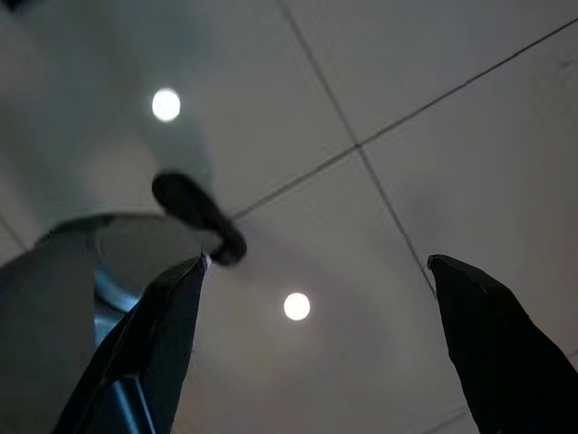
What distance separates pixel (459, 268) from the camera in inches? Reply in plain English. Close to 3.9 in.
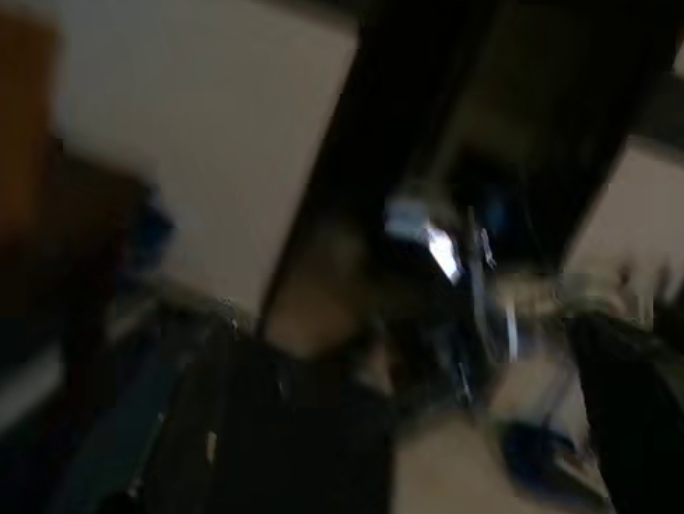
What distance separates pixel (129, 402) from the camera in inches? Reply in plain English. Close to 3.0 in.
